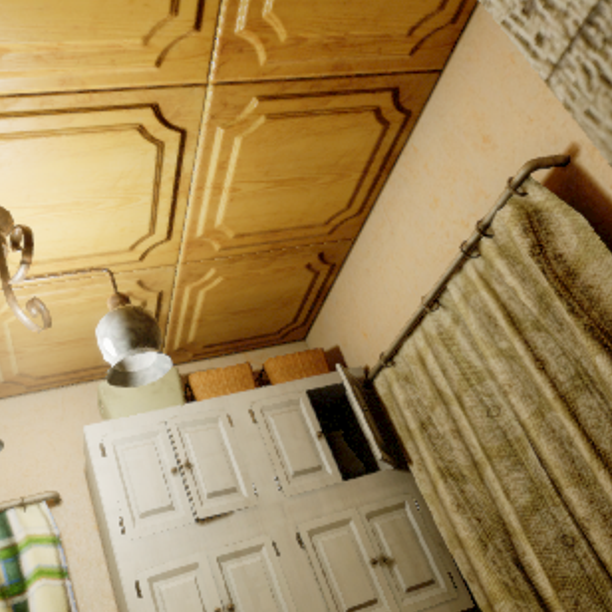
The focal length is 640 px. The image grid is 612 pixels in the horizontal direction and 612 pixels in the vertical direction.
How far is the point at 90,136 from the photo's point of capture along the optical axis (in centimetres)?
192

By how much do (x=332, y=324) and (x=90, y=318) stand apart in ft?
4.02

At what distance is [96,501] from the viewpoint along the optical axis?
253cm

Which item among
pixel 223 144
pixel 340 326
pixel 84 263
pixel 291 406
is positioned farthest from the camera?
pixel 340 326

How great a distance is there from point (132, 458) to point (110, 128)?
4.05ft

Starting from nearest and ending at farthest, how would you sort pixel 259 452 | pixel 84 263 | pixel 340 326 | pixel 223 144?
1. pixel 223 144
2. pixel 84 263
3. pixel 259 452
4. pixel 340 326

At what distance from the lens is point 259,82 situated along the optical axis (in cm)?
203

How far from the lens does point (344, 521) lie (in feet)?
8.24

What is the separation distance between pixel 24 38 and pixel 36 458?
187cm

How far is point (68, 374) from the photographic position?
2938 mm

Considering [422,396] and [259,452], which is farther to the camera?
[259,452]

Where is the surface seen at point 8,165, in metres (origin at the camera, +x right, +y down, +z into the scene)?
(-0.90, -0.42, 1.88)

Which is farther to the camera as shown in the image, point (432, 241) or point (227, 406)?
point (227, 406)

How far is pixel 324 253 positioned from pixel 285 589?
4.79 ft

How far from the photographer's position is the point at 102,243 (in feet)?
7.57

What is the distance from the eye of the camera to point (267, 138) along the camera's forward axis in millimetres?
2229

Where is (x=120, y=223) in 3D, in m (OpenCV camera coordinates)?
(-0.68, -0.29, 2.26)

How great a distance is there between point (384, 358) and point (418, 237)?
0.49m

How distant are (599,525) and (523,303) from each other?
666mm

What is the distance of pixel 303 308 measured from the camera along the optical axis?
330cm

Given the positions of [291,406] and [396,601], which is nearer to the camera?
[396,601]

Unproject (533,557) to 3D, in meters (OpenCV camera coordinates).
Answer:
(0.69, 0.78, 1.99)

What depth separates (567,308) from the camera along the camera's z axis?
1748mm
